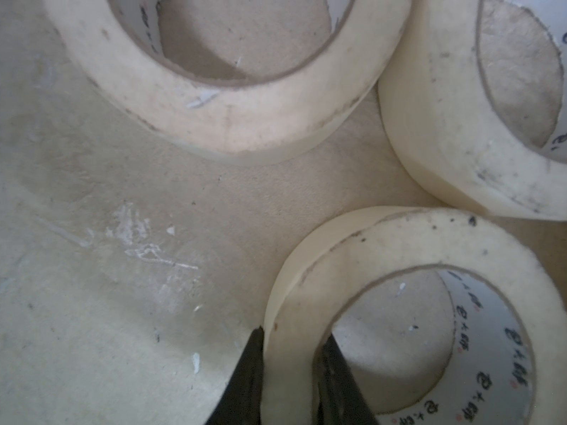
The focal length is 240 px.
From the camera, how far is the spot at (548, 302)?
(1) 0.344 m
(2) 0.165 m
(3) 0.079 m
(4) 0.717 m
3
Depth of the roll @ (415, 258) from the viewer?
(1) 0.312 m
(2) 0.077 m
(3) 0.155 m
2
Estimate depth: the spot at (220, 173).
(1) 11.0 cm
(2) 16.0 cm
1
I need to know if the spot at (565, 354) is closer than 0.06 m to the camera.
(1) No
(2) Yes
1
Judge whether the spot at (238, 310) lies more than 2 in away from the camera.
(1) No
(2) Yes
2
